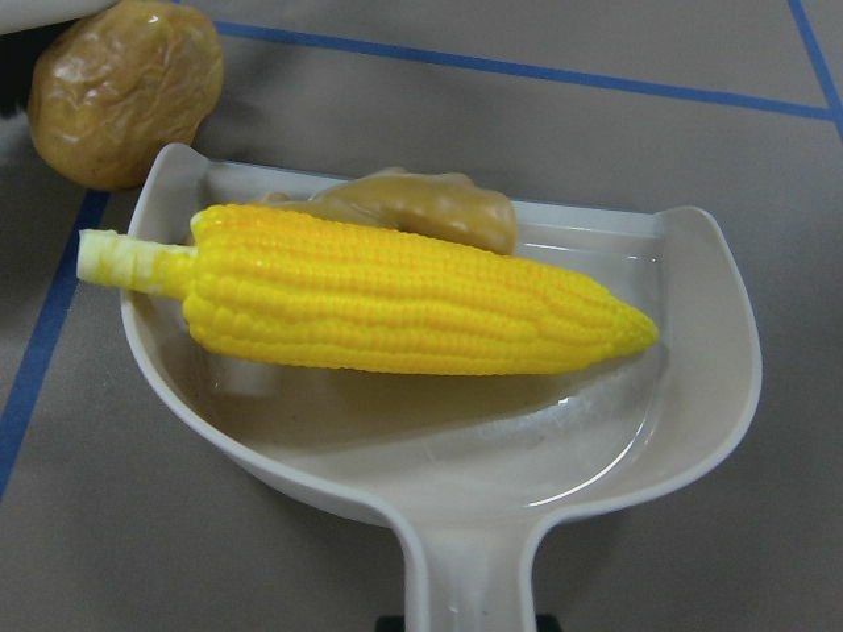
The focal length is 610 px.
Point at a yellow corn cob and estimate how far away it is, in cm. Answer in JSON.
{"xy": [277, 286], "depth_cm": 18.2}
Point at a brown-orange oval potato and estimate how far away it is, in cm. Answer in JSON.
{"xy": [127, 84], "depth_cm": 24.2}
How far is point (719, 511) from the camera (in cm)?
24.3
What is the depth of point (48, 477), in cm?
21.6
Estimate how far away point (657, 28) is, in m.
0.381
